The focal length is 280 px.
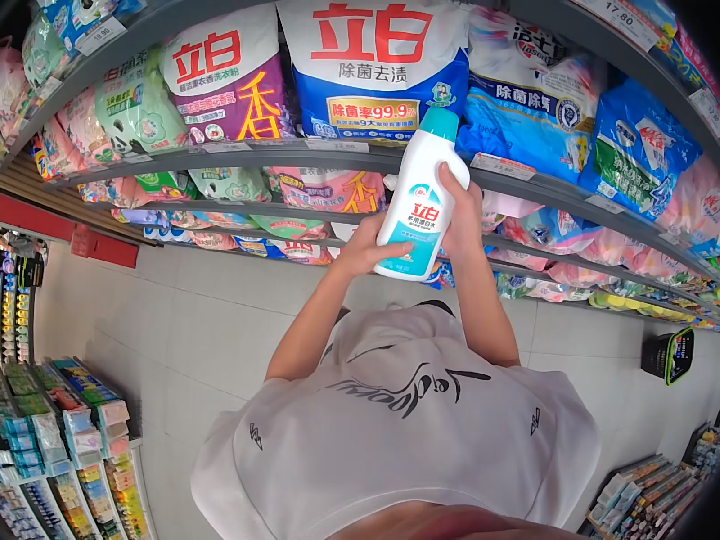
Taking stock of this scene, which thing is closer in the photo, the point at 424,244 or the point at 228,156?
the point at 424,244

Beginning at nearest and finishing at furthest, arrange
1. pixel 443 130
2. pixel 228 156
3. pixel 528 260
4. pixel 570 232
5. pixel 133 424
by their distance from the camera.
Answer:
pixel 443 130, pixel 228 156, pixel 570 232, pixel 528 260, pixel 133 424

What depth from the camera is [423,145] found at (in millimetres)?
313

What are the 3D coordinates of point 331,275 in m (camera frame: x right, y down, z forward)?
(-0.043, 0.009, 0.415)

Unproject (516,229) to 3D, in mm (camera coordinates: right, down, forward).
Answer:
(409, -106, 631)

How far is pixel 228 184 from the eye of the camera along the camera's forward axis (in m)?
0.683

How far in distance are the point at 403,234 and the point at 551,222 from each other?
0.426 meters

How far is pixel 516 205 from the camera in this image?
0.461 metres

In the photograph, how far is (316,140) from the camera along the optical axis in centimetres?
40.1

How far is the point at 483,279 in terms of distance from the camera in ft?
1.188

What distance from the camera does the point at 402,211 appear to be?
0.352 meters

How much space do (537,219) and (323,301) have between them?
0.526 m

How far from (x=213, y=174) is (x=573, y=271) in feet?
4.226

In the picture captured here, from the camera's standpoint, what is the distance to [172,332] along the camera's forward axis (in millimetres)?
1652

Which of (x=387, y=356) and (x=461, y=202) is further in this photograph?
(x=387, y=356)

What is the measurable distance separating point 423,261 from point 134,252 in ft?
7.759

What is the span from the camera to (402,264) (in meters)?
0.394

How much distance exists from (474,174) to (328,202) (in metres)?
0.338

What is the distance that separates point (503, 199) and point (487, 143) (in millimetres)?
134

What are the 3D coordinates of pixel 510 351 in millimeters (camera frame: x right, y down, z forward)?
(250, 131, 392)

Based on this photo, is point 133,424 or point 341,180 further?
point 133,424

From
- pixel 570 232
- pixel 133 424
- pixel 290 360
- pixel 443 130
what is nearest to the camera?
pixel 443 130

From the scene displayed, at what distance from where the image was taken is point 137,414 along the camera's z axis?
164.8 cm
